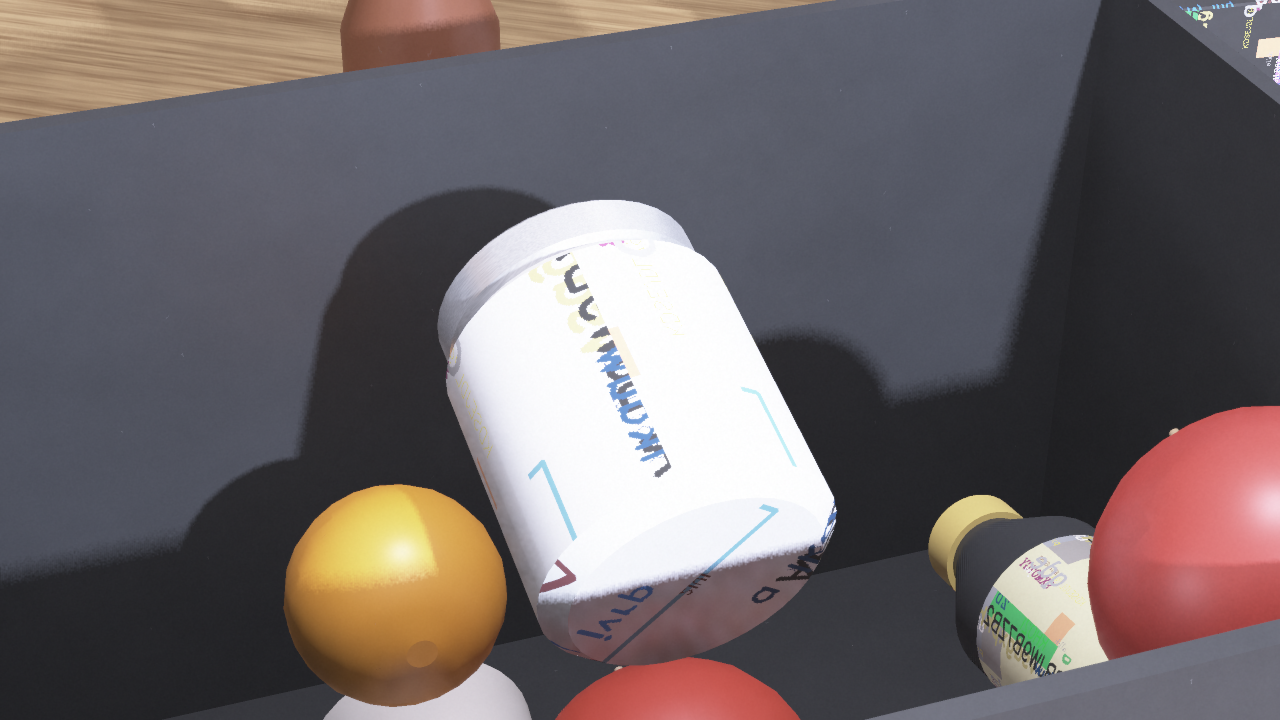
Operator: How long is the jar, measured along its longest visible side? Report lengths in m. Tell me briefly.
Robot: In real life, the jar is about 0.121 meters long.
Operator: Give me the width of the jar, please. Report lengths in m. Tell me briefly.
Robot: For the jar, the width is 0.078 meters.
Operator: Report the depth value at the jar. Report lengths in m. Tell me briefly.
Robot: Measured from the camera, the jar is 0.551 meters away.
